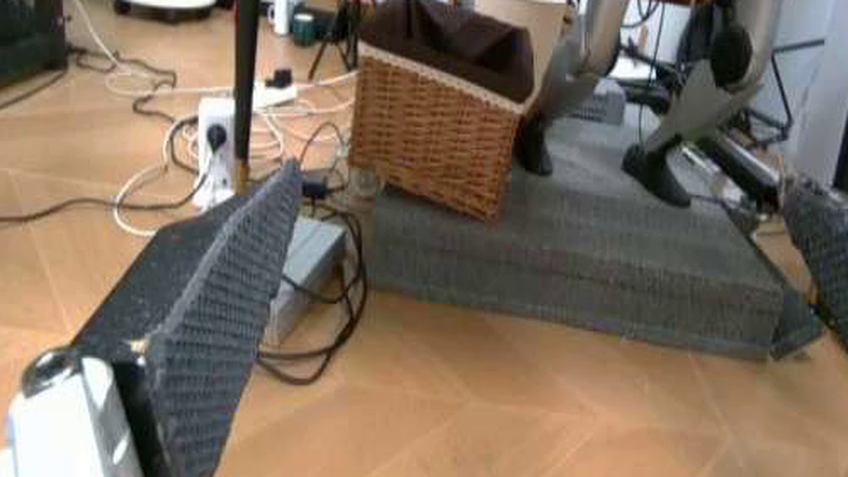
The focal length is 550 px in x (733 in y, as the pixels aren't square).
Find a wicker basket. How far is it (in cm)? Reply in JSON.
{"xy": [434, 133], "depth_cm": 100.4}
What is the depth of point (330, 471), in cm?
70.1
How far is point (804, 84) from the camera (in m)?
1.888
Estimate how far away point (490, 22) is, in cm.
133.3
